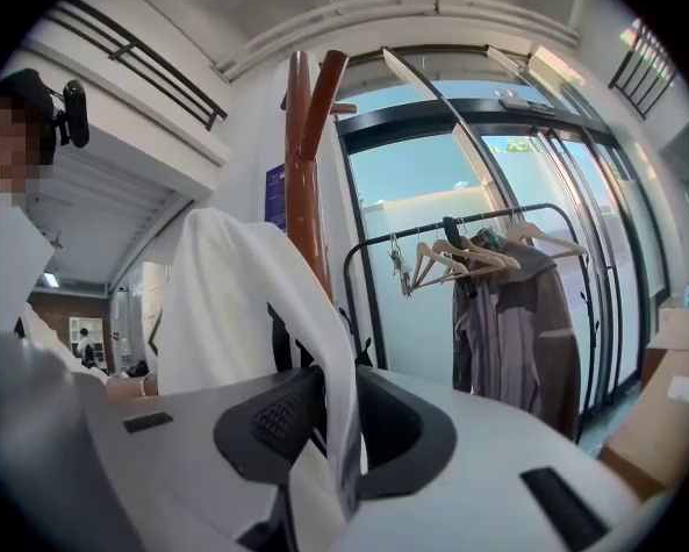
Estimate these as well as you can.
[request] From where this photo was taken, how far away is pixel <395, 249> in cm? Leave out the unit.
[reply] 63.9
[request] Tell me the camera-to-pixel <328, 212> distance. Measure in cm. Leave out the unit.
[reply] 78.9
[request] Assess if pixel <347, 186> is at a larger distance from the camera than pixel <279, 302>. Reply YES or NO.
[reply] YES
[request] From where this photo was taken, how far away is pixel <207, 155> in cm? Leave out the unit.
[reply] 103.8
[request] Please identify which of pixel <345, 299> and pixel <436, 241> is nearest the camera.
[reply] pixel <436, 241>
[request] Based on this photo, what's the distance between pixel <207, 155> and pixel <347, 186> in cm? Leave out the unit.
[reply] 122.0
